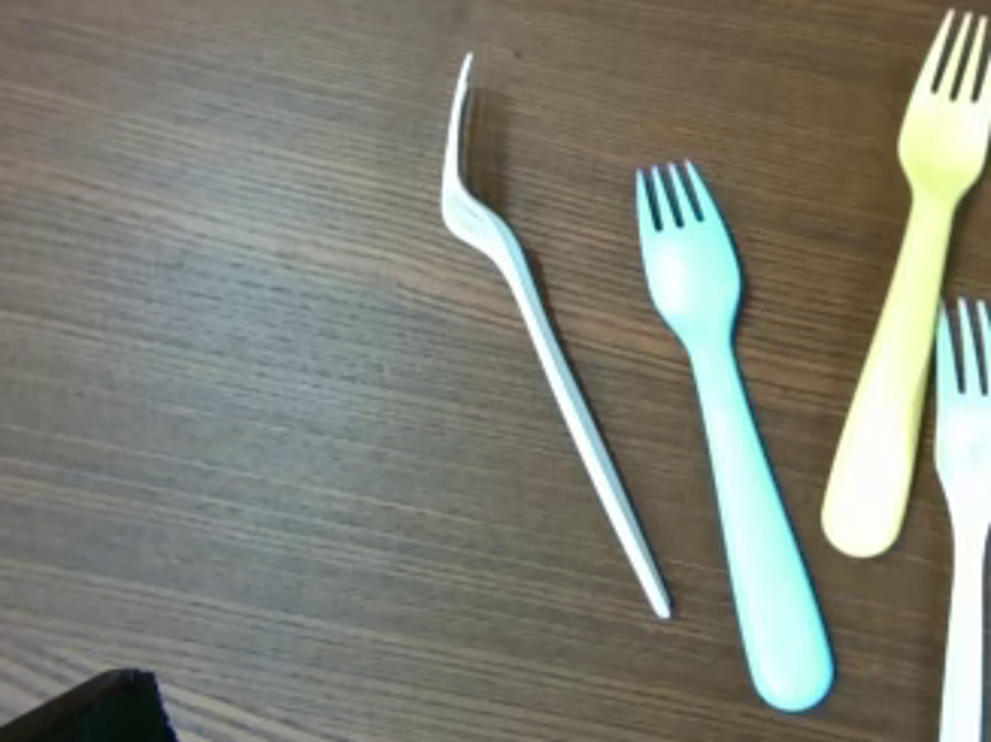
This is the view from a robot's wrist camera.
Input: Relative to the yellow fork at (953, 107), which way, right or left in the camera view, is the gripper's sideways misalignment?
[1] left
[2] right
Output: [1] left
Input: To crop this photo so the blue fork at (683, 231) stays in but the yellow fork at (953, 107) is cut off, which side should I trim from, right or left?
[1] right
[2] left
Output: [1] right
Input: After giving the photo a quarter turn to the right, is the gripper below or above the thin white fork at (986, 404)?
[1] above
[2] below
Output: [1] above
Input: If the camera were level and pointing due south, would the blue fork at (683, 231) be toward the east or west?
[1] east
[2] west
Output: [2] west
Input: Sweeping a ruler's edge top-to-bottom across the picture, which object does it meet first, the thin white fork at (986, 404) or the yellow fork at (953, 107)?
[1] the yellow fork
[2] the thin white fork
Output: [1] the yellow fork
